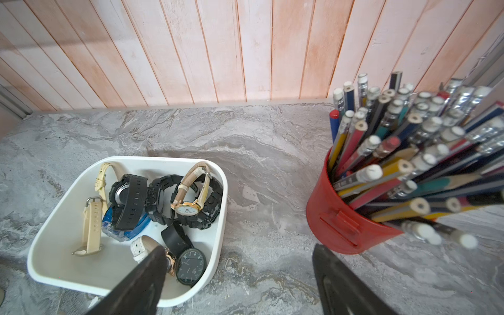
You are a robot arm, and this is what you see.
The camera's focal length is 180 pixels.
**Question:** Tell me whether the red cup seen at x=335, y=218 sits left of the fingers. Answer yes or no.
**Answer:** no

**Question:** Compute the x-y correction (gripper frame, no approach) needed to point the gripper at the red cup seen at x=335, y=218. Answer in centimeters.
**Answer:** 9.4 cm to the right, 4.6 cm down

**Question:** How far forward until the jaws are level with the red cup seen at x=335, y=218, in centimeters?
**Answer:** ~7.2 cm

